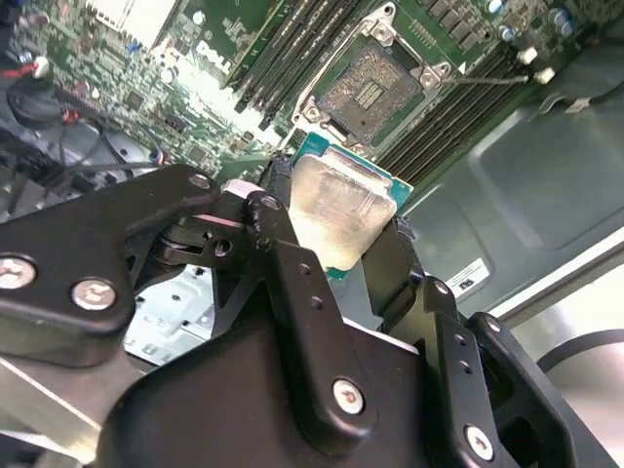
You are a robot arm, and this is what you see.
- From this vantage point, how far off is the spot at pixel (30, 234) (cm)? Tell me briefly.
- Depth: 6.4 cm.
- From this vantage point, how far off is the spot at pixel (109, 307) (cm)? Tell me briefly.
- Depth: 6.0 cm.
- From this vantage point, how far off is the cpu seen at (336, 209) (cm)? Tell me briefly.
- Depth: 14.5 cm.
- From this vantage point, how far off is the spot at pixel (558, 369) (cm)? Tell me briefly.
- Depth: 32.5 cm.
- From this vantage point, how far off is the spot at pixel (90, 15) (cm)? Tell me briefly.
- Depth: 25.2 cm.
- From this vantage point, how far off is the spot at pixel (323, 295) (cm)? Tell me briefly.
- Depth: 8.2 cm.
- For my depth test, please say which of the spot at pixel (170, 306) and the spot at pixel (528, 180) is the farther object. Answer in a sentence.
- The spot at pixel (170, 306) is the farther one.
